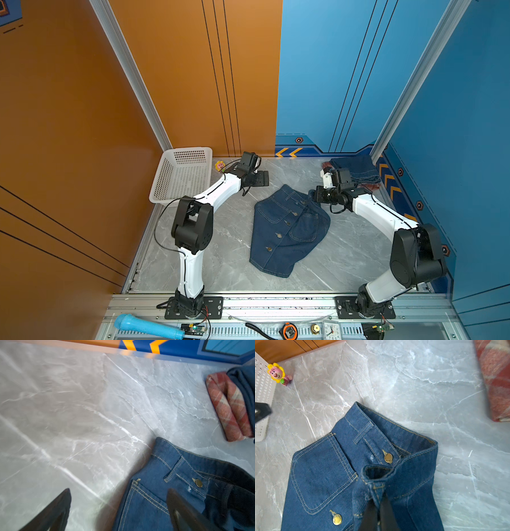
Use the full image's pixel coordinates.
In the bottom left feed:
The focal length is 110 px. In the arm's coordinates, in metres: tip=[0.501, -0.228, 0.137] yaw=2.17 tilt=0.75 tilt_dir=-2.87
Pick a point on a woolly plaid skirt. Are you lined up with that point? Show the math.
Woolly plaid skirt: at (226, 405)
Spot straight below the gripper: (100, 477)
Gap right in the image ≈ 0.354 m
Gap up in the image ≈ 0.171 m
Image right, in the arm's axes = (cos(yaw), sin(yaw)) = (cos(2.17), sin(2.17)) = (-0.564, 0.826)
Image up, in the arm's axes = (-sin(yaw), cos(yaw)) = (-0.826, -0.564)
Move = gap right × image right + gap up × image up = 0.354 × (-0.564, 0.826) + 0.171 × (-0.826, -0.564) = (-0.341, 0.196) m
Goal = tip + move = (0.501, -0.228) + (-0.341, 0.196) = (0.160, -0.032) m
Length of the move = √((-0.341)² + 0.196²) = 0.393 m
Lined up (within 0.02 m)? 0.393 ≥ 0.02, so no
